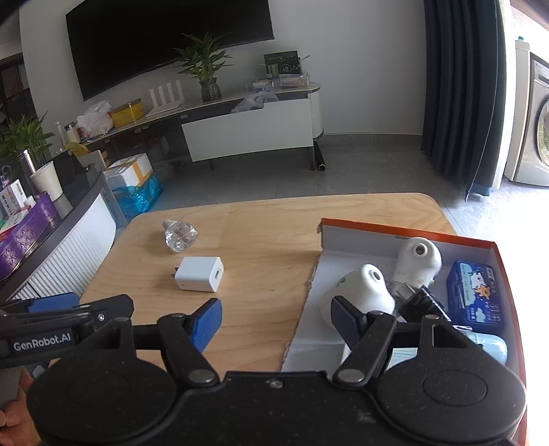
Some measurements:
The spot at pixel (288, 402) — depth? Give it in inches. Format: JSON
Answer: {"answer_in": 1.9}
What's the depth to the spot at pixel (153, 292)? Give it in inches. Format: JSON
Answer: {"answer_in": 12.1}
How far away from the viewer does the spot at pixel (81, 257) sit? Give it in inches. Format: JSON
Answer: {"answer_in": 20.3}
distance camera the spot at pixel (105, 280)
Give it in inches. Format: JSON
Answer: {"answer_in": 13.2}
